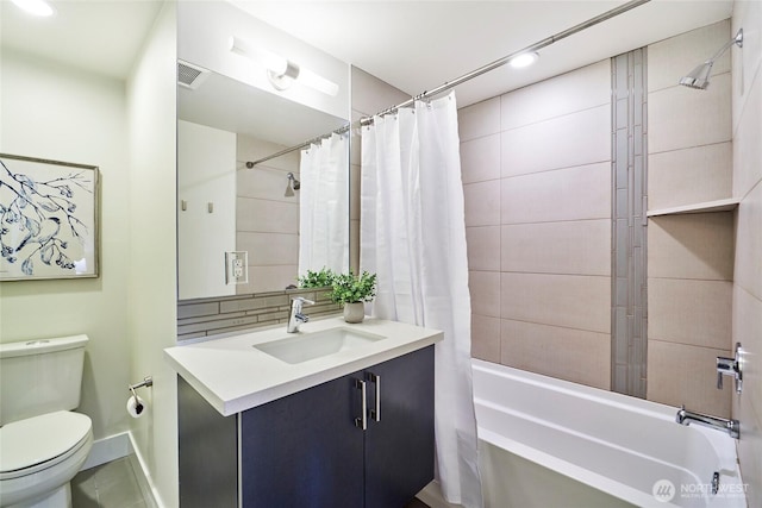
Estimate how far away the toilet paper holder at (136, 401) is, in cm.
145.9
